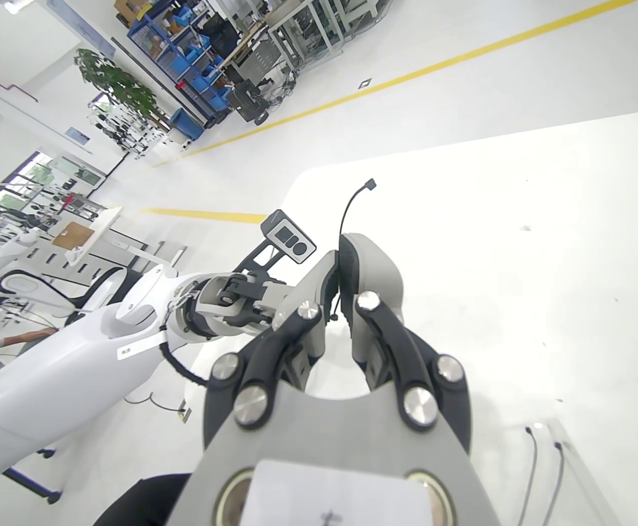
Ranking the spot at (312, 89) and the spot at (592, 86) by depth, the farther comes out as the spot at (312, 89).
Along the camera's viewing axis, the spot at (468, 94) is 1.29 meters out.
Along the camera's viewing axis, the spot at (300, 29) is 3.23 meters out.
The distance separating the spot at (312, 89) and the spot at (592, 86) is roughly 2.80 meters.
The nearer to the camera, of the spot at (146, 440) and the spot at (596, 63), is the spot at (596, 63).
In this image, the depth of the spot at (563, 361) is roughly 0.20 meters.
